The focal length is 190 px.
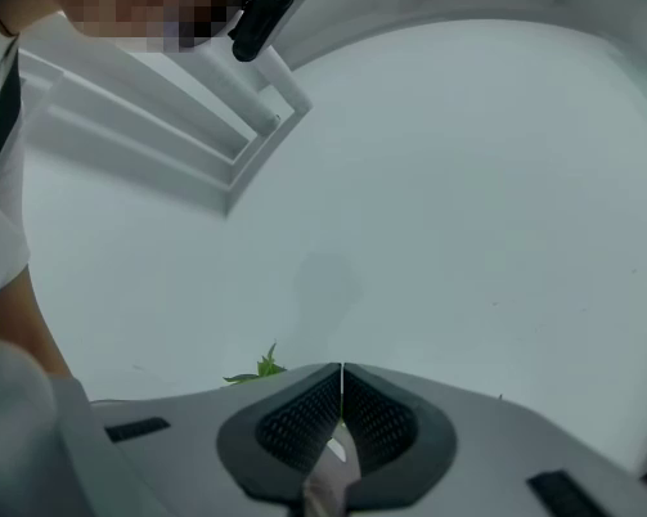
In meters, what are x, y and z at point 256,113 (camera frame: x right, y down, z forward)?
(-0.330, -0.693, 0.799)

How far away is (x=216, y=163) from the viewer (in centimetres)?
93.7

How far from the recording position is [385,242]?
530 millimetres

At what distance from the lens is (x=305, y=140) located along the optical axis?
0.762m

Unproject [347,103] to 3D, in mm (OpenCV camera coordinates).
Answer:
(91, -657, 696)

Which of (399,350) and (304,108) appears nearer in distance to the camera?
(399,350)

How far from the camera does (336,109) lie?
2.359 feet

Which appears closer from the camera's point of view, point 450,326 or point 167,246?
point 450,326

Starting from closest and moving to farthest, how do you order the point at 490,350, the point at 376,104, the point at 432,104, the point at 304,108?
the point at 490,350 → the point at 432,104 → the point at 376,104 → the point at 304,108

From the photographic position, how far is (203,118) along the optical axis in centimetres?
78.8

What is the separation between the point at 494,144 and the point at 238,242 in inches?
40.29

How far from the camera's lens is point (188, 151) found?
79.4 cm

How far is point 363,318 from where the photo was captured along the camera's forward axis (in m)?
0.521

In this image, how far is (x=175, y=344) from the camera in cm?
61.9

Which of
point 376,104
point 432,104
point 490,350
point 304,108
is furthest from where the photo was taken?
point 304,108

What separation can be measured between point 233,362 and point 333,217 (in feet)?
2.411

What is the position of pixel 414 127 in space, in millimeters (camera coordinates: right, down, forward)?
(295, -442, 540)

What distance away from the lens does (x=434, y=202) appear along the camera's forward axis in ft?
1.577

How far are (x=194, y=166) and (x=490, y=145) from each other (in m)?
1.200

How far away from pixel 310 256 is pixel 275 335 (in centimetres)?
30.8

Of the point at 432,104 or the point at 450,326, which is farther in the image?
the point at 432,104

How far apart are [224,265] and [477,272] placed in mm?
976

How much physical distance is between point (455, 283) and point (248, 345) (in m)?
0.758
